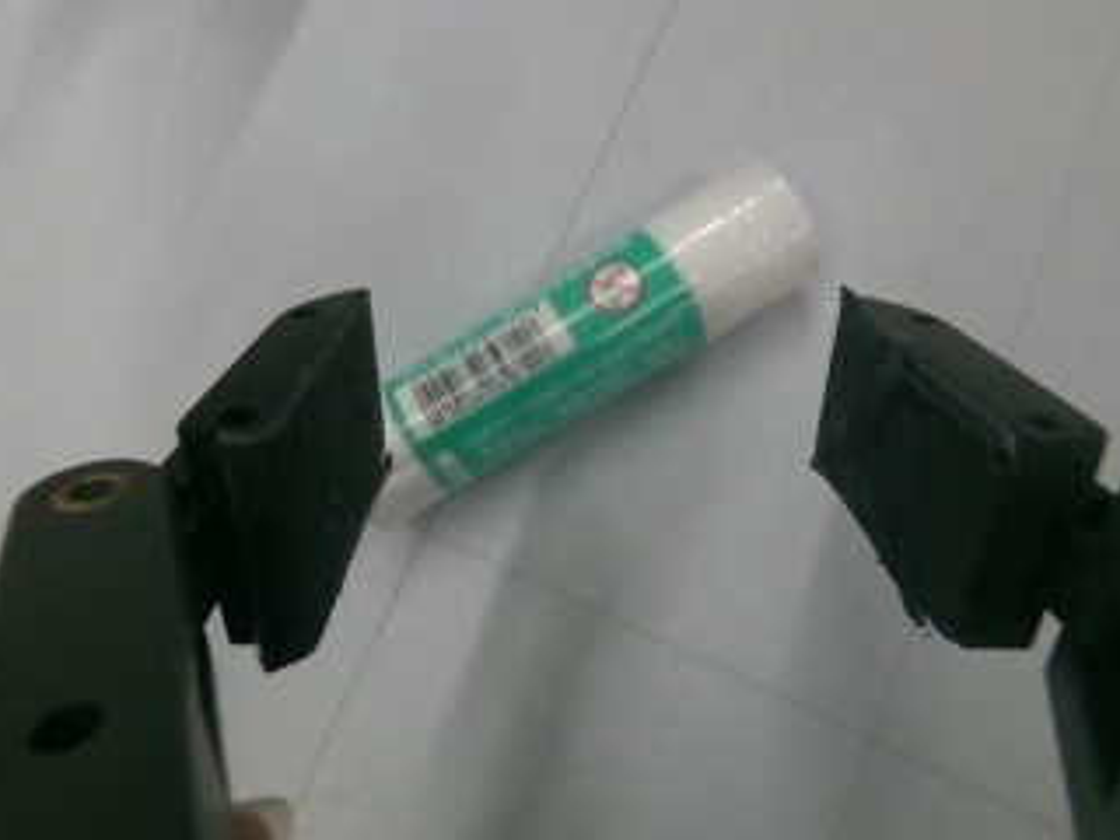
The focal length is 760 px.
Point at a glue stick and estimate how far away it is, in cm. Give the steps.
Pixel: (719, 253)
Edges: (545, 288), (610, 396)
Apparent span = sqrt((610 - 545)**2 + (396 - 288)**2) = 126 px
Actual span ~ 2.3 cm
Depth = focal length * actual span / apparent span = 760 * 2.3 / 126 = 13.9 cm
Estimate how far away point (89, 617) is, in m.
0.06
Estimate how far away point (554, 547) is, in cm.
15.2
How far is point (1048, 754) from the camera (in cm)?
13.1
